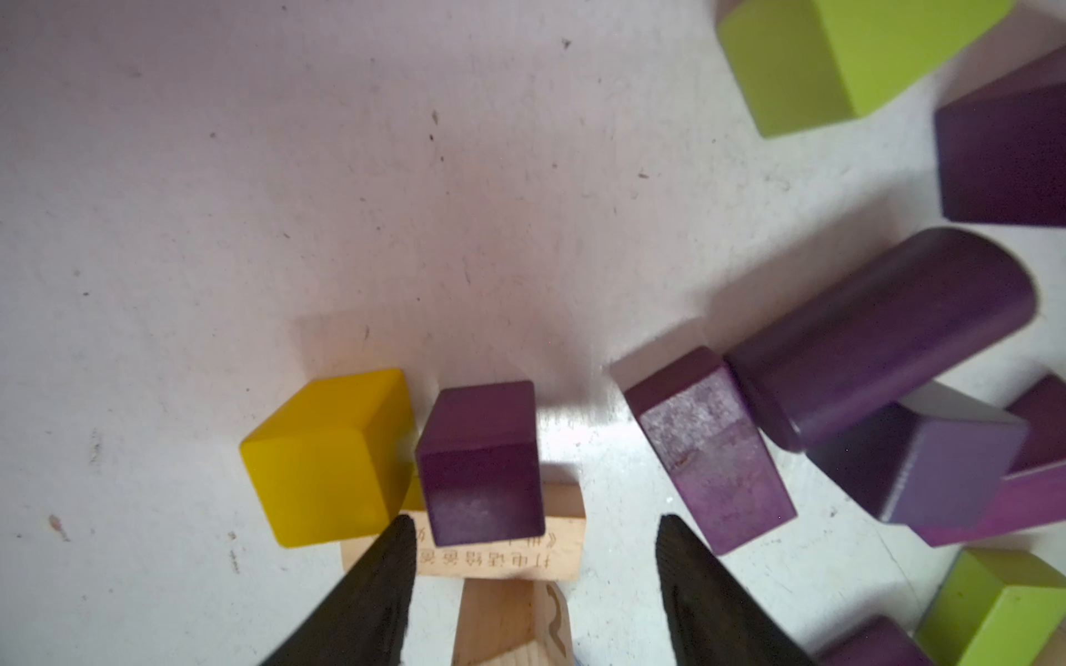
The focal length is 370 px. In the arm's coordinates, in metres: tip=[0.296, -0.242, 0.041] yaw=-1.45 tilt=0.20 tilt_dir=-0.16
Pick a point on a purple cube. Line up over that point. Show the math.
Purple cube: pixel (479, 461)
Going straight down, the gripper lands at: (535, 538)
Gap right in the picture ≈ -0.013 m
Gap up in the picture ≈ 0.022 m
Picture right, in the arm's axes = (cos(yaw), sin(yaw)) = (cos(-1.45), sin(-1.45)) = (0.121, -0.993)
Picture up, in the arm's axes = (-sin(yaw), cos(yaw)) = (0.993, 0.121)
Move = gap right · picture right + gap up · picture up = -0.013 · (0.121, -0.993) + 0.022 · (0.993, 0.121) = (0.020, 0.016) m
Target = tip + move = (0.296, -0.242) + (0.020, 0.016) = (0.316, -0.226) m
Length of the move = √(0.020² + 0.016²) = 0.026 m
Already lined up (within 0.02 m)? 0.026 ≥ 0.02, so no
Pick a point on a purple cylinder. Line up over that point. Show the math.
Purple cylinder: pixel (883, 329)
Going straight down, the gripper lands at: (535, 538)
Gap right in the picture ≈ 0.081 m
Gap up in the picture ≈ 0.051 m
Picture right, in the arm's axes = (cos(yaw), sin(yaw)) = (cos(-1.45), sin(-1.45)) = (0.121, -0.993)
Picture up, in the arm's axes = (-sin(yaw), cos(yaw)) = (0.993, 0.121)
Move = gap right · picture right + gap up · picture up = 0.081 · (0.121, -0.993) + 0.051 · (0.993, 0.121) = (0.060, -0.074) m
Target = tip + move = (0.296, -0.242) + (0.060, -0.074) = (0.356, -0.316) m
Length of the move = √(0.060² + (-0.074)²) = 0.095 m
Already lined up (within 0.02 m)? 0.095 ≥ 0.02, so no
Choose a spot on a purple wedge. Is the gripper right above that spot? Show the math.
Purple wedge: pixel (709, 450)
Going straight down, the gripper lands at: (535, 538)
Gap right in the picture ≈ 0.050 m
Gap up in the picture ≈ 0.014 m
Picture right, in the arm's axes = (cos(yaw), sin(yaw)) = (cos(-1.45), sin(-1.45)) = (0.121, -0.993)
Picture up, in the arm's axes = (-sin(yaw), cos(yaw)) = (0.993, 0.121)
Move = gap right · picture right + gap up · picture up = 0.050 · (0.121, -0.993) + 0.014 · (0.993, 0.121) = (0.020, -0.048) m
Target = tip + move = (0.296, -0.242) + (0.020, -0.048) = (0.316, -0.290) m
Length of the move = √(0.020² + (-0.048)²) = 0.052 m
Lined up (within 0.02 m)? 0.052 ≥ 0.02, so no
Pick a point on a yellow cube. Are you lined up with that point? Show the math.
Yellow cube: pixel (329, 455)
Going straight down, the gripper lands at: (535, 538)
Gap right in the picture ≈ -0.047 m
Gap up in the picture ≈ 0.025 m
Picture right, in the arm's axes = (cos(yaw), sin(yaw)) = (cos(-1.45), sin(-1.45)) = (0.121, -0.993)
Picture up, in the arm's axes = (-sin(yaw), cos(yaw)) = (0.993, 0.121)
Move = gap right · picture right + gap up · picture up = -0.047 · (0.121, -0.993) + 0.025 · (0.993, 0.121) = (0.019, 0.050) m
Target = tip + move = (0.296, -0.242) + (0.019, 0.050) = (0.315, -0.192) m
Length of the move = √(0.019² + 0.050²) = 0.053 m
Lined up (within 0.02 m)? 0.053 ≥ 0.02, so no
